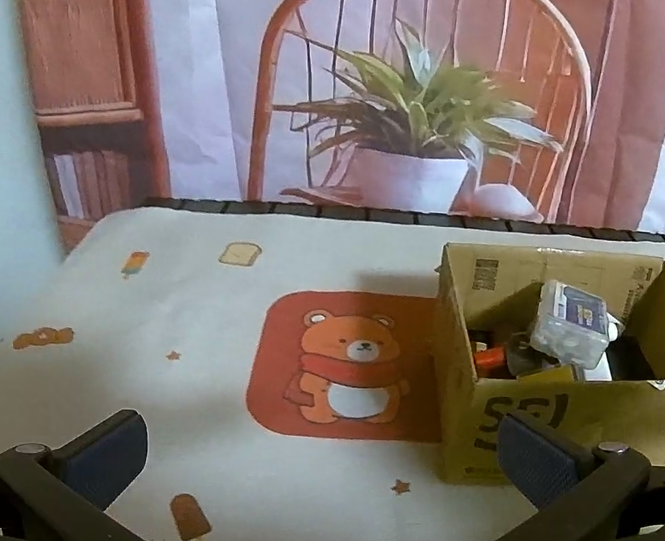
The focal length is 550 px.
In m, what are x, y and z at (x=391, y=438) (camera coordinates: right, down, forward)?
(0.044, 0.122, 0.387)

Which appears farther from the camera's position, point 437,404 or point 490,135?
point 490,135

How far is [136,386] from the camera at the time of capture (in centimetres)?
42.2

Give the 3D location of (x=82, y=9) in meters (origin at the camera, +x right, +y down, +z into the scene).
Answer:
(-0.316, -0.337, 0.593)

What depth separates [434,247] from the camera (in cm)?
62.1

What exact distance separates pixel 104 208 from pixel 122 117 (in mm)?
146

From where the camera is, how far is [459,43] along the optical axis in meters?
0.587

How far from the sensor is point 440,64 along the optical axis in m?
0.604

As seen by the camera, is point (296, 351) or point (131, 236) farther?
point (131, 236)

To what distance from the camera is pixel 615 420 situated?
303 mm

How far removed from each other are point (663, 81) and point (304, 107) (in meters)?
0.465

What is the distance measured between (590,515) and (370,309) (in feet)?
1.461

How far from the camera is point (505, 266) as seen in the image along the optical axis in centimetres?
42.4

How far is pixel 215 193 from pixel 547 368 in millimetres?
506

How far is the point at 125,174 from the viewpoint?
71.5cm

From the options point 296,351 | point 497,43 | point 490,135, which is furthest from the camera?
point 490,135

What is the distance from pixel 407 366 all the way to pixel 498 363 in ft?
0.261

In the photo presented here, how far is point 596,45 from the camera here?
56.7 centimetres

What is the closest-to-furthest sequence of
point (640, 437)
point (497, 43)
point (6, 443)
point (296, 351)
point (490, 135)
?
point (640, 437) < point (6, 443) < point (296, 351) < point (497, 43) < point (490, 135)

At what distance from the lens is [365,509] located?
0.336 m

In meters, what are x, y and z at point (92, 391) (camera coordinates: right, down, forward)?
(-0.198, 0.099, 0.415)

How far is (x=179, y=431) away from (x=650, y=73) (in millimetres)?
662

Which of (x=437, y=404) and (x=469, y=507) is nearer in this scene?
(x=469, y=507)
